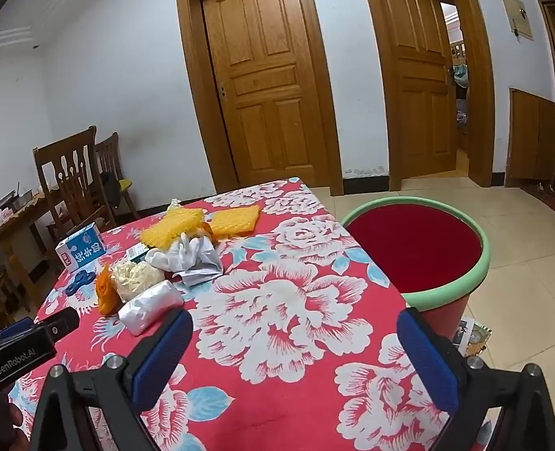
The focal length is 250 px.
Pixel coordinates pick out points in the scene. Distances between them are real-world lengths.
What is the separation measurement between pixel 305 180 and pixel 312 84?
799 mm

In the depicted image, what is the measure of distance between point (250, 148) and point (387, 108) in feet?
3.756

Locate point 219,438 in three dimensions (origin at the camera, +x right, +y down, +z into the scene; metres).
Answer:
(-0.043, 0.143, 0.119)

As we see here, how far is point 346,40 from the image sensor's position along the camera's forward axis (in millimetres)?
1266

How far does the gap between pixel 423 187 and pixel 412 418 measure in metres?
1.973

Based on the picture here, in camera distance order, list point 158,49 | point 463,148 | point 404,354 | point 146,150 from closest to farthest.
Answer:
point 404,354 < point 158,49 < point 146,150 < point 463,148

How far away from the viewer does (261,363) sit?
17.3 centimetres

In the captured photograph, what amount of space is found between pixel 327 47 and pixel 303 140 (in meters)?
0.772

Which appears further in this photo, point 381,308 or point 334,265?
point 334,265

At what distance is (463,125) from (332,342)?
305.6cm

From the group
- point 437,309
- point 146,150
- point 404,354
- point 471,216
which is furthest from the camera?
point 146,150

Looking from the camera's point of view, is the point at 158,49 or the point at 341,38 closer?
the point at 341,38

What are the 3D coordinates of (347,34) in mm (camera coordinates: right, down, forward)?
(435, -1286, 1241)

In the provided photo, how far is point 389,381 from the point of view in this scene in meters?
0.133

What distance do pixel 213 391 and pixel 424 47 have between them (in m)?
2.419

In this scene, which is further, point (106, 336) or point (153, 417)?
point (106, 336)

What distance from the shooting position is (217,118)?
1.860 metres

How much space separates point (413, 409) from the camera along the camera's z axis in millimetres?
108

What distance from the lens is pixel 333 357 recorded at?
0.539 ft

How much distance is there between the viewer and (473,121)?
4.938ft

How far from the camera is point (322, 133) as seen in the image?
1.815 m

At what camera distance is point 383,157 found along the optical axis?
163.6cm

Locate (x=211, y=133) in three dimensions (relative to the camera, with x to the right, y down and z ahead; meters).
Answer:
(-0.514, -0.711, 1.791)
